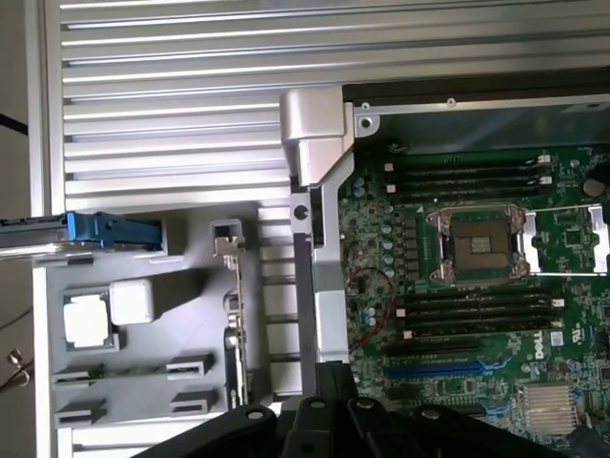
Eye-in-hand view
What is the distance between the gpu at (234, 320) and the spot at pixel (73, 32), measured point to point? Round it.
36 centimeters.
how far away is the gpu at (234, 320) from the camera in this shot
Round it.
30 centimeters.
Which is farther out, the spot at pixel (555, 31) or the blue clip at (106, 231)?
The spot at pixel (555, 31).
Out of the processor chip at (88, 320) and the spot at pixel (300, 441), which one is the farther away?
The processor chip at (88, 320).
